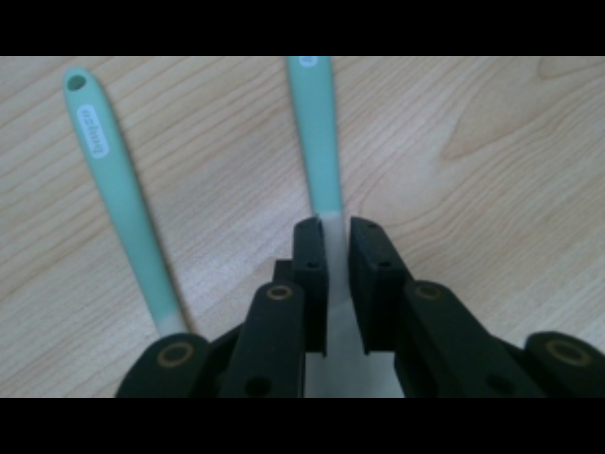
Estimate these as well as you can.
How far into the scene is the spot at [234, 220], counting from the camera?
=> 11.7 centimetres.
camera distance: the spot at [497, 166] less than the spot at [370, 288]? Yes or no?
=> No.
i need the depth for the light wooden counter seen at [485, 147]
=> 12.1 centimetres.
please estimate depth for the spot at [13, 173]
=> 12.3 centimetres.
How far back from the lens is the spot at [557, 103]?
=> 12.5 centimetres.
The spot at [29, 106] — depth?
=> 12.9 centimetres.
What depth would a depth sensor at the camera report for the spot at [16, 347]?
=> 10.9 centimetres.
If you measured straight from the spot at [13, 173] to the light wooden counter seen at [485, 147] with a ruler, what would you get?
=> 18.8 centimetres.
